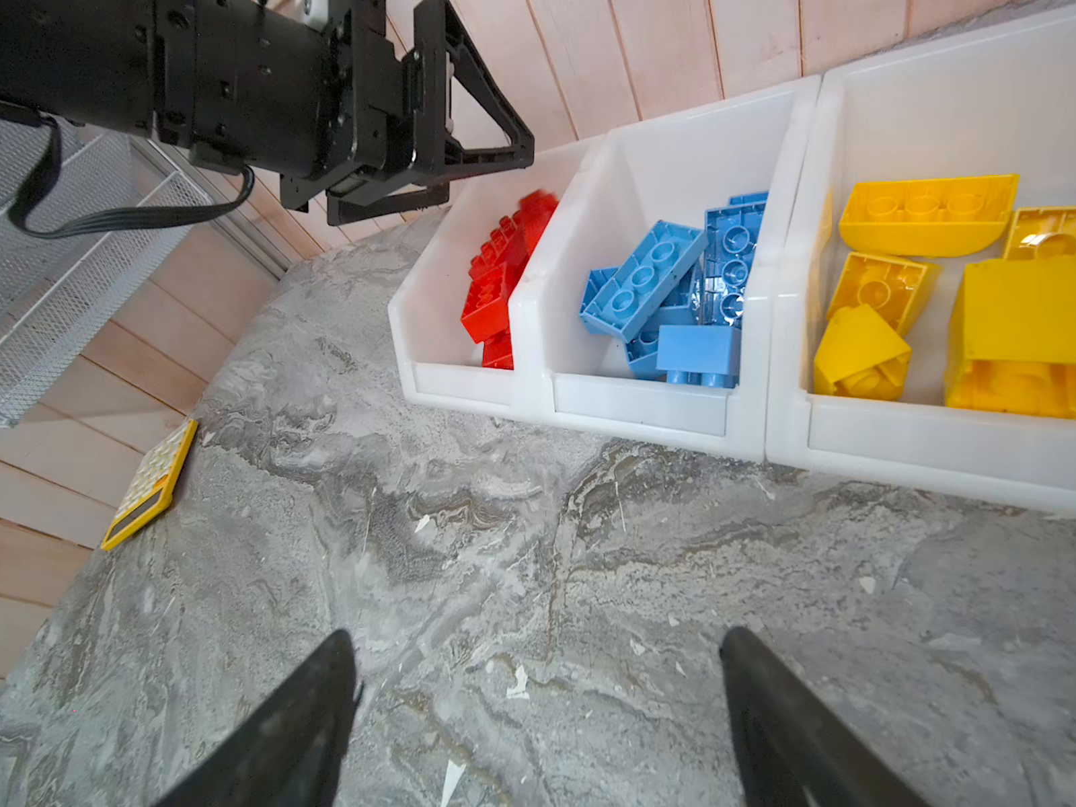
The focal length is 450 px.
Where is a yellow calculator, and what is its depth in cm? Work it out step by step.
Pixel: (148, 494)
Edge pixels: (129, 536), (185, 421)
Apparent span = sqrt((185 - 129)^2 + (536 - 421)^2) = 128 px
Physical span: about 13.7 cm
Depth = focal length * physical span / apparent span = 450 * 13.7 / 128 = 48.2 cm
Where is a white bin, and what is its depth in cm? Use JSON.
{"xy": [1072, 96], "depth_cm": 18.9}
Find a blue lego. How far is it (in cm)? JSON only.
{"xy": [664, 256], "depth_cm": 23.8}
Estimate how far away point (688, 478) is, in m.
0.230
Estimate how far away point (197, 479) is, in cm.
48.4
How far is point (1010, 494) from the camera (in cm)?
14.5
